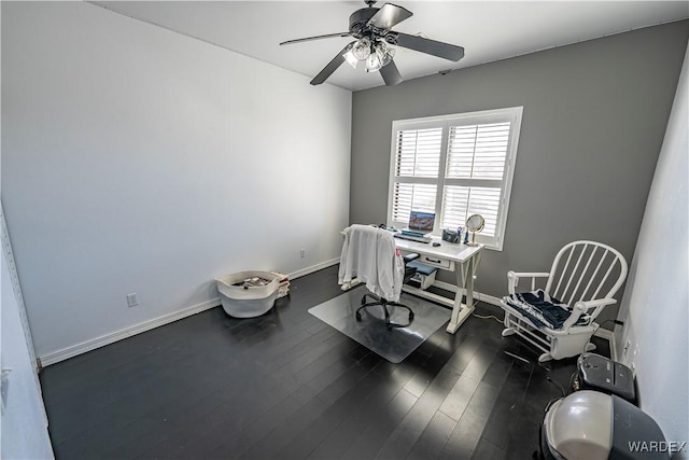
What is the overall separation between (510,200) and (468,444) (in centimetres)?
221

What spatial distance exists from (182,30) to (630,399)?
379 centimetres

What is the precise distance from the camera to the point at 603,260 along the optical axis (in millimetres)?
2324

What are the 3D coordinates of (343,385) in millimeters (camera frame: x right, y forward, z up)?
(-4, 1911, -1087)

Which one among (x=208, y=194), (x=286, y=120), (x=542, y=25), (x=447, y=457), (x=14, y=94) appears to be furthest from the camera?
(x=286, y=120)

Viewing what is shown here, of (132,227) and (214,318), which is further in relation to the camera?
(214,318)

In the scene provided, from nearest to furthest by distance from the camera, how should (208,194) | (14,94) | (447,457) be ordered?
(447,457)
(14,94)
(208,194)

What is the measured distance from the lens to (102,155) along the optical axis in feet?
6.79

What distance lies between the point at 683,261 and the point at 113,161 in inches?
137

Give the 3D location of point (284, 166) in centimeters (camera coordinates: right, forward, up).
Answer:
(-72, 329, 77)

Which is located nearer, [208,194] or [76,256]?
[76,256]

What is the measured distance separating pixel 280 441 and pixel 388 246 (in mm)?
1488

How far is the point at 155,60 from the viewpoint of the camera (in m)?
2.21

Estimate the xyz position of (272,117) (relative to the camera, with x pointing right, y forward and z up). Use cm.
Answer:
(-80, 306, 126)

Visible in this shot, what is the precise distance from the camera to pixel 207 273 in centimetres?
280

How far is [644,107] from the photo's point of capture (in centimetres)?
208

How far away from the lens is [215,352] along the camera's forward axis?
2.21 meters

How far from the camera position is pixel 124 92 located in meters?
2.10

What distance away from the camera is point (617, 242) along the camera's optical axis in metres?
2.31

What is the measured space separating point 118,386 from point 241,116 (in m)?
2.46

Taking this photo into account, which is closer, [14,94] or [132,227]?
[14,94]

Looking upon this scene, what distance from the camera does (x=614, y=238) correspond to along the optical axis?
2.32 metres

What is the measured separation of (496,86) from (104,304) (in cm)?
406
